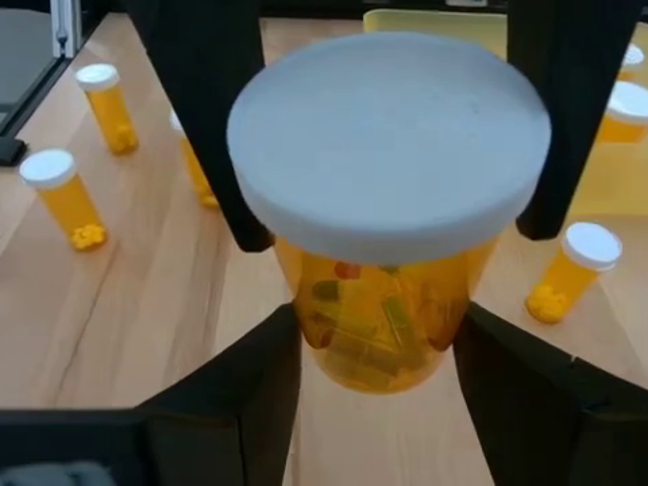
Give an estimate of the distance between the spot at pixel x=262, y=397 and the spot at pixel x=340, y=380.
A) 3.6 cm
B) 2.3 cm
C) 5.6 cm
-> A
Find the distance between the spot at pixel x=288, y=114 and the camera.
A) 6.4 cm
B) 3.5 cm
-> A
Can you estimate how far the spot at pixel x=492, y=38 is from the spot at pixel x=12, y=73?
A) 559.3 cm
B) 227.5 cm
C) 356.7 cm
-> B
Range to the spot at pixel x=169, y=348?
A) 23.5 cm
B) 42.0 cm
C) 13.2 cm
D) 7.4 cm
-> A
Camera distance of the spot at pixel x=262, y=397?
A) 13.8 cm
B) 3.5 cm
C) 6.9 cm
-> C
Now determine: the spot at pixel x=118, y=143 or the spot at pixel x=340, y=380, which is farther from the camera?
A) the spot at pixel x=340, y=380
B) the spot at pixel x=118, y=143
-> B
